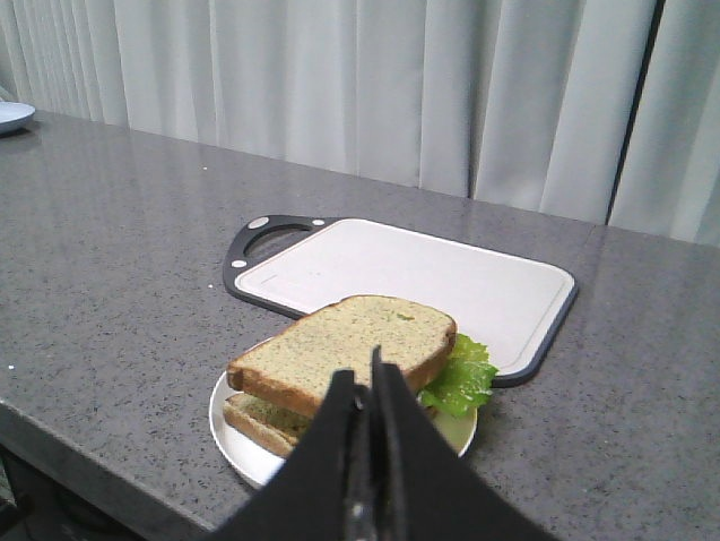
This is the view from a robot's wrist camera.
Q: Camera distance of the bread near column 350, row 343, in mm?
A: 378
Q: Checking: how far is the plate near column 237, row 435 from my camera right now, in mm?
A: 375
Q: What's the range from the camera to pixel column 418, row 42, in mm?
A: 790
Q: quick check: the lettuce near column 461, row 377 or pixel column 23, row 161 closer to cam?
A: lettuce near column 461, row 377
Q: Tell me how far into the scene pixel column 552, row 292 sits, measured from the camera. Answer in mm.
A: 567
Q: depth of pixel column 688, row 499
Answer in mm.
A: 347
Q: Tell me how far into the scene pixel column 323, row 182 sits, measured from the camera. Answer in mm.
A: 892
